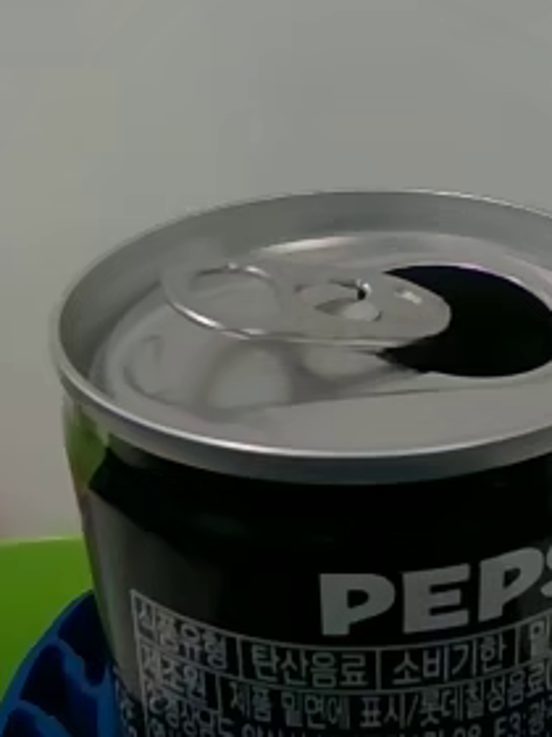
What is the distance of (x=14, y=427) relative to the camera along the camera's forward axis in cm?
45.5

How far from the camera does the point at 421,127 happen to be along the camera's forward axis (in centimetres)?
29.4

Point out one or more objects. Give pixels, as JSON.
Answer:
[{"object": "can", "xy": [369, 527]}]

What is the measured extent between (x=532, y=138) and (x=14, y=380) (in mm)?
254

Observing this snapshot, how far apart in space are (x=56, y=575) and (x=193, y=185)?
0.153m

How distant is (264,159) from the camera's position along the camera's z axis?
33.1 centimetres

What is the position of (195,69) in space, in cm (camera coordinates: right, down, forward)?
(-2.6, -9.8, 33.4)

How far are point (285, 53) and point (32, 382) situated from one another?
19.1cm

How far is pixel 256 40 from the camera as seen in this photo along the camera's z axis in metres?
0.317

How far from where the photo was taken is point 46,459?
44.9 cm

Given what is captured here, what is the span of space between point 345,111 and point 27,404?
205 mm

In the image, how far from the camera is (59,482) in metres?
0.449

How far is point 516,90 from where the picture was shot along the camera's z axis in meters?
0.273

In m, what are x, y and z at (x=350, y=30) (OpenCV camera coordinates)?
(0.022, -0.100, 0.297)

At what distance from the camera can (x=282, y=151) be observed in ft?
1.067
